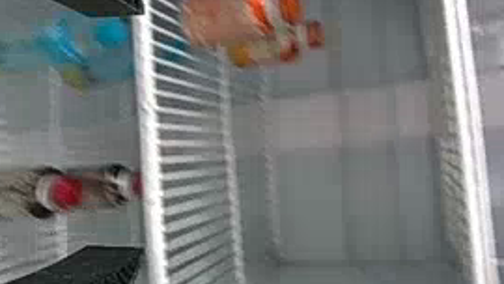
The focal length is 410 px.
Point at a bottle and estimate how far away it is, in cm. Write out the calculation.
Position in the image: (226, 15)
Edge pixels: (182, 24), (300, 1)
Apparent size = sqrt((300 - 182)^2 + (24 - 1)^2) = 120 px
True size ≈ 13.1 cm
Depth = focal length * true size / apparent size = 410 * 13.1 / 120 = 44.8 cm
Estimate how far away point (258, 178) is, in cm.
69.4
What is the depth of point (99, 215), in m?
0.759
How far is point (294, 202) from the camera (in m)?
0.708
